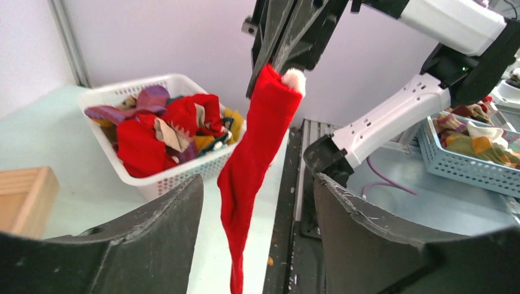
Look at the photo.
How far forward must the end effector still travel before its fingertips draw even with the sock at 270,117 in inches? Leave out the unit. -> 1.2
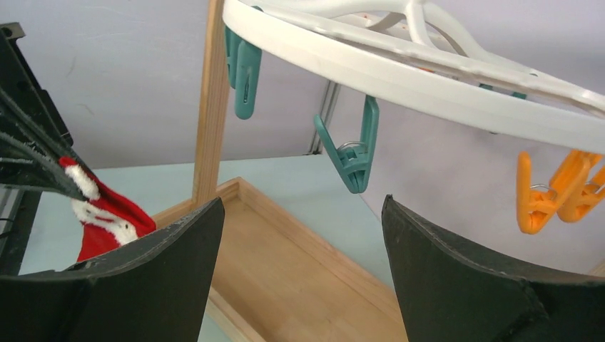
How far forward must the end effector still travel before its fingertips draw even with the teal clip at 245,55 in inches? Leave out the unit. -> 4.5
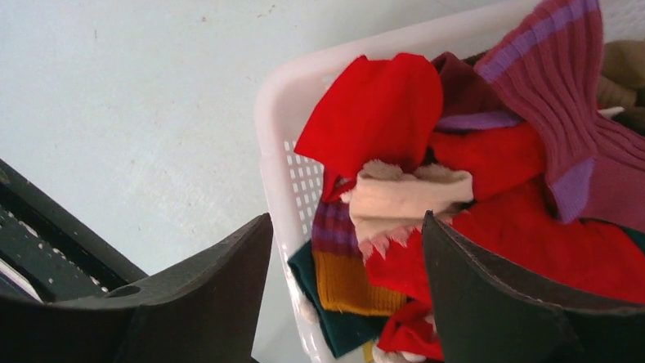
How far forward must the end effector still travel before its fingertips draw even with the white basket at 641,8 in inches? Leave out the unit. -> 6.6
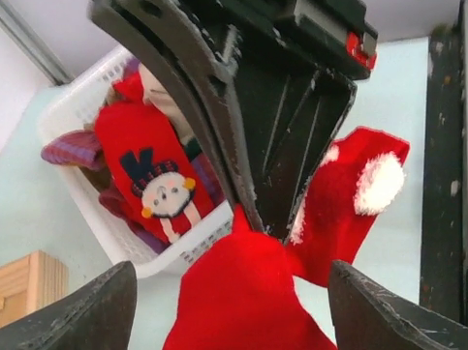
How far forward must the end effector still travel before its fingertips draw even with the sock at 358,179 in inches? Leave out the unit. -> 1.7
